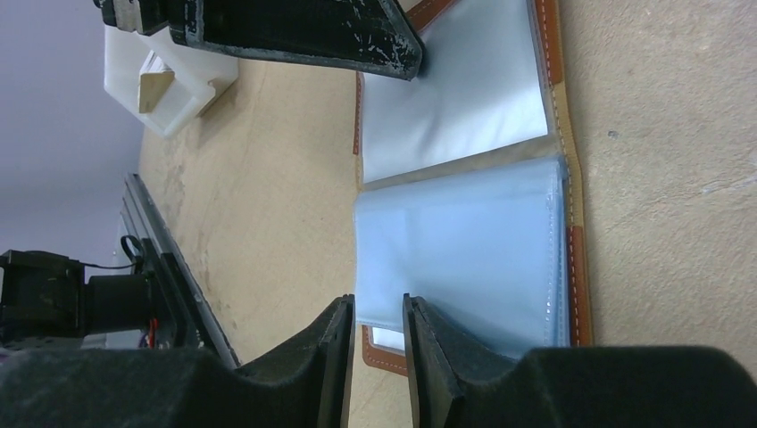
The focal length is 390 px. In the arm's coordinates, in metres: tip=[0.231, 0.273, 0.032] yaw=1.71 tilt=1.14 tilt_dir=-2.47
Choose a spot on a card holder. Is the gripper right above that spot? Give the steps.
Card holder: pixel (495, 152)
Going straight down, the gripper lands at: (422, 284)
Error right in the picture ~ 0.038 m
Error up in the picture ~ 0.048 m
Picture right, in the arm's axes = (cos(yaw), sin(yaw)) = (cos(1.71), sin(1.71)) = (-0.139, 0.990)
Picture up, in the arm's axes = (-sin(yaw), cos(yaw)) = (-0.990, -0.139)
Move = error right * picture right + error up * picture up = 0.038 * (-0.139, 0.990) + 0.048 * (-0.990, -0.139) = (-0.053, 0.031) m
New position = tip + move = (0.231, 0.273) + (-0.053, 0.031) = (0.178, 0.304) m
Distance to move = sqrt((-0.053)**2 + 0.031**2) = 0.061 m
Lined up (within 0.02 m)? 0.061 >= 0.02, so no
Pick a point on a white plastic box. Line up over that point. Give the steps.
White plastic box: pixel (206, 70)
Going straight down, the gripper lands at: (422, 284)
Error right in the picture ~ -0.194 m
Error up in the picture ~ 0.153 m
Picture right, in the arm's axes = (cos(yaw), sin(yaw)) = (cos(1.71), sin(1.71)) = (-0.139, 0.990)
Picture up, in the arm's axes = (-sin(yaw), cos(yaw)) = (-0.990, -0.139)
Move = error right * picture right + error up * picture up = -0.194 * (-0.139, 0.990) + 0.153 * (-0.990, -0.139) = (-0.125, -0.213) m
New position = tip + move = (0.231, 0.273) + (-0.125, -0.213) = (0.106, 0.060) m
Distance to move = sqrt((-0.125)**2 + (-0.213)**2) = 0.247 m
Lined up already (within 0.02 m)? 0.247 >= 0.02, so no
